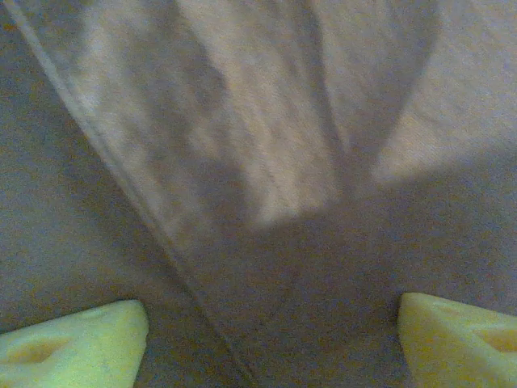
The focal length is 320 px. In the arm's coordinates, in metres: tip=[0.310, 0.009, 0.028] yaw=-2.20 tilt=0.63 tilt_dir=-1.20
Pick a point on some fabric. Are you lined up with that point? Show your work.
Fabric: at (242, 162)
Spot straight below the gripper: (266, 313)
Error right in the picture ≈ -0.009 m
Error up in the picture ≈ 0.044 m
Picture right, in the arm's axes = (cos(yaw), sin(yaw)) = (cos(-2.20), sin(-2.20)) = (-0.589, -0.808)
Picture up, in the arm's axes = (-sin(yaw), cos(yaw)) = (0.808, -0.589)
Move = error right × picture right + error up × picture up = -0.009 × (-0.589, -0.808) + 0.044 × (0.808, -0.589) = (0.041, -0.019) m
Target = tip + move = (0.310, 0.009) + (0.041, -0.019) = (0.351, -0.010) m
Length of the move = √(0.041² + (-0.019)²) = 0.045 m
Lined up (within 0.02 m)? 0.045 ≥ 0.02, so no
